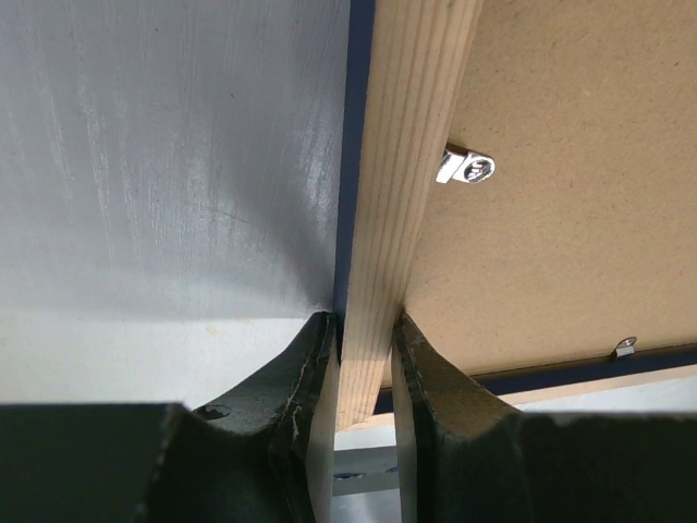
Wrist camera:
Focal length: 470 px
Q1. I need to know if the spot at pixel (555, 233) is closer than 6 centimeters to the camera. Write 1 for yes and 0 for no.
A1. 0

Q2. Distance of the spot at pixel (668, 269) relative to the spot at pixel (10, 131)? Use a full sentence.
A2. Measured point to point, the spot at pixel (10, 131) and the spot at pixel (668, 269) are 18.1 centimeters apart.

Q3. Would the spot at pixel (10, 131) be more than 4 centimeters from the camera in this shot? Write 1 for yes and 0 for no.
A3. 1

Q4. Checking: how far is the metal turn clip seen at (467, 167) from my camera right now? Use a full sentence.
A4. The z-distance from the camera to the metal turn clip seen at (467, 167) is 10.2 centimeters.

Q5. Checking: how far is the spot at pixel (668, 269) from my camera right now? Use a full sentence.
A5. The spot at pixel (668, 269) lies at roughly 14.9 centimeters from the camera.

